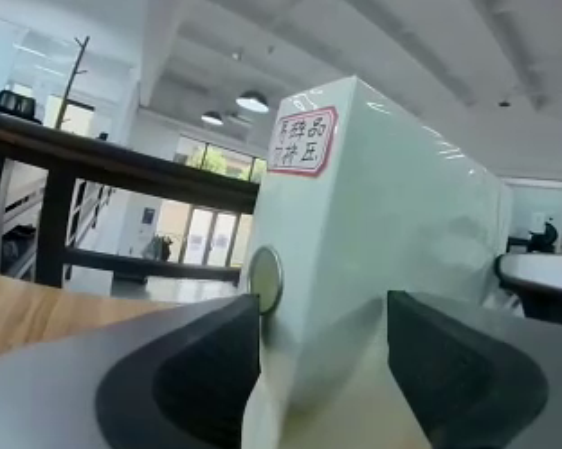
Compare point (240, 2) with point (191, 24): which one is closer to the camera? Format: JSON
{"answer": "point (240, 2)"}
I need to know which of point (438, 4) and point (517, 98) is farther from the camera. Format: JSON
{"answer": "point (517, 98)"}
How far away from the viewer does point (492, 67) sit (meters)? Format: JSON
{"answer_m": 3.15}
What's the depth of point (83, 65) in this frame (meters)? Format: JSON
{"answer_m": 4.23}
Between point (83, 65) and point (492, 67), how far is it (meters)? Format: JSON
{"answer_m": 7.55}
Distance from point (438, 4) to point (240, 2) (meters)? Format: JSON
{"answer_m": 3.09}
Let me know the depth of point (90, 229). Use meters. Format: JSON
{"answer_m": 2.63}
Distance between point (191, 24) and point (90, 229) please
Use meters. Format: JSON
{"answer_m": 4.12}
